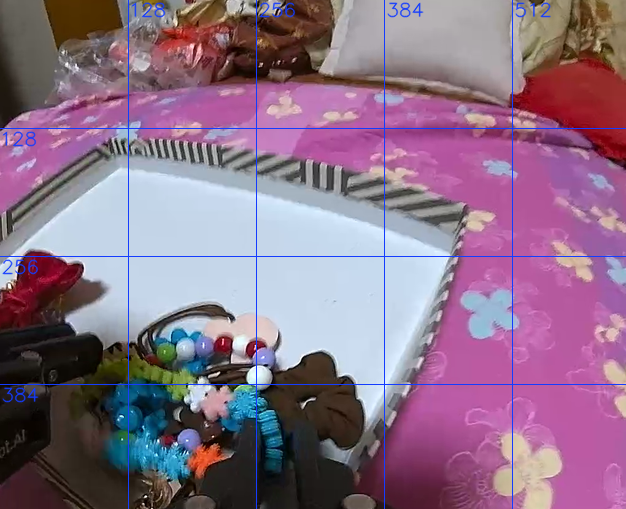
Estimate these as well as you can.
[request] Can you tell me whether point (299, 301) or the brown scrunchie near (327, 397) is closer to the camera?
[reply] The brown scrunchie near (327, 397).
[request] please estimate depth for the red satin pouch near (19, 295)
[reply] 16.9 centimetres.
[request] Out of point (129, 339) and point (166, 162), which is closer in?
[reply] Point (129, 339).
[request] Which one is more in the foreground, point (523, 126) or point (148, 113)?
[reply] Point (523, 126).
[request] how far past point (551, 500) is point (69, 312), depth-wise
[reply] 8.7 centimetres.
